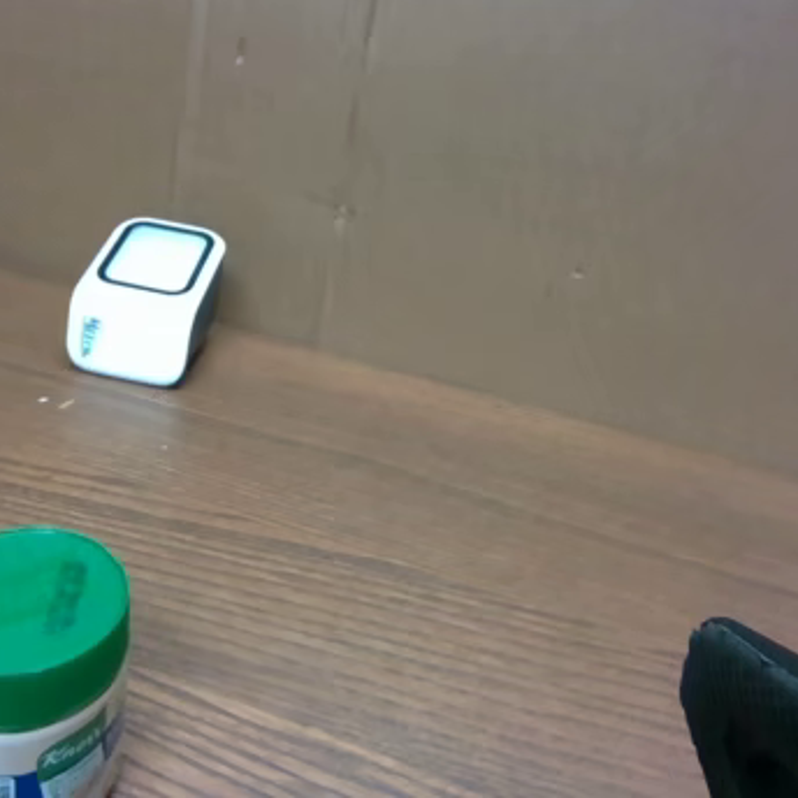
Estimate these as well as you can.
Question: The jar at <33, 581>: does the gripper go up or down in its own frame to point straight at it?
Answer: Down.

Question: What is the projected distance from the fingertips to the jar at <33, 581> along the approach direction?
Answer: Approx. 4.7in.

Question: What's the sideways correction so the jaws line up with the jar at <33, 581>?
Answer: 3.7in to the left.

